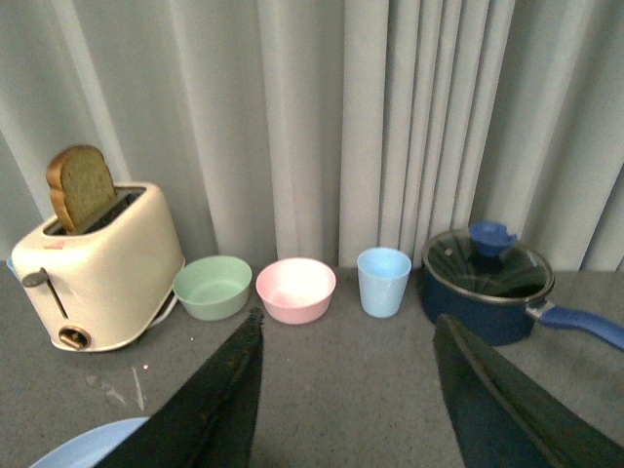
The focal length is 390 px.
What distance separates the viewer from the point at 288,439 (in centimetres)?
39.5

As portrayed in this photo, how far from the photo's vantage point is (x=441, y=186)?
1.875 ft

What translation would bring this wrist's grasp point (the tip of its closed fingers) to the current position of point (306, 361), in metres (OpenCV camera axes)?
(-0.015, 0.131, 0.385)

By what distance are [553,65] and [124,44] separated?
549mm

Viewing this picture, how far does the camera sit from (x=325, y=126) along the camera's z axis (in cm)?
55.2

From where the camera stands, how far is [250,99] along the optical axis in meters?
0.54

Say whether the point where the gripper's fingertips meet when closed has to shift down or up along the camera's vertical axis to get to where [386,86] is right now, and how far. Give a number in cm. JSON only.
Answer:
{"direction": "up", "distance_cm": 21.9}

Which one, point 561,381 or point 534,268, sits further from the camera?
point 534,268

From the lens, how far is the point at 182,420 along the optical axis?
0.06 meters

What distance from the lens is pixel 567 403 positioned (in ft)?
1.41

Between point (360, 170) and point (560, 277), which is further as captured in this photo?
point (560, 277)

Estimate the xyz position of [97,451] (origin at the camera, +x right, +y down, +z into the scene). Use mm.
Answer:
(-203, 201, 361)

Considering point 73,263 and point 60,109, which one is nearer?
point 73,263

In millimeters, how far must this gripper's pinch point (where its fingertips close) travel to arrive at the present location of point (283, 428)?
355

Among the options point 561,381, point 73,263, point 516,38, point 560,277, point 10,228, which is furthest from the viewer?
point 10,228

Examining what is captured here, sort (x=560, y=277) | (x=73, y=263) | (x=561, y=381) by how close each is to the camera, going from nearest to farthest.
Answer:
(x=73, y=263)
(x=561, y=381)
(x=560, y=277)

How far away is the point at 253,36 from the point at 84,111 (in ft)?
0.89

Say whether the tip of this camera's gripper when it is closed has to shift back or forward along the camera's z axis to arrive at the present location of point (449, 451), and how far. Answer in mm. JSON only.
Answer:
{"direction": "forward", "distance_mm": 275}

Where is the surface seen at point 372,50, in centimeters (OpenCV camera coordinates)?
(7.3, -22.6, 46.3)

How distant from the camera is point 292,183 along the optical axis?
0.57 m

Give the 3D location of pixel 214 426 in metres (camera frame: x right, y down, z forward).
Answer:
(-0.017, 0.032, 0.066)

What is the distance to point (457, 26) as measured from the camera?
454 millimetres

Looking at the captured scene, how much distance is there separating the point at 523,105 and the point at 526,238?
228 mm

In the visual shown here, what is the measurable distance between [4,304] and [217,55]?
1.618ft

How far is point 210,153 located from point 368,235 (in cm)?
26.8

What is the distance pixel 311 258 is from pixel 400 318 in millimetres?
180

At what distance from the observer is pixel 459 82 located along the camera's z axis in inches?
19.30
